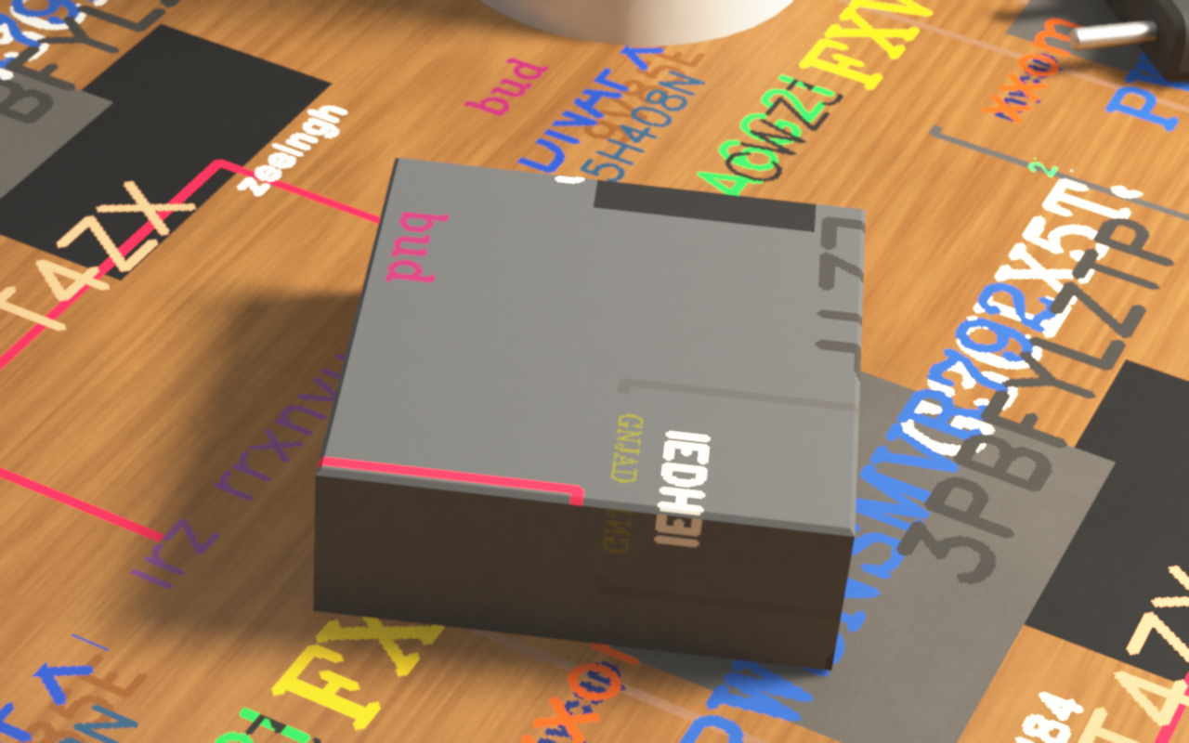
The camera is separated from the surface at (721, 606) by 435 millimetres.
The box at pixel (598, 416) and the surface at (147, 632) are 74 millimetres apart.
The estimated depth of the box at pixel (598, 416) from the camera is 439 millimetres.
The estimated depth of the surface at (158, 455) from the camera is 469 millimetres.
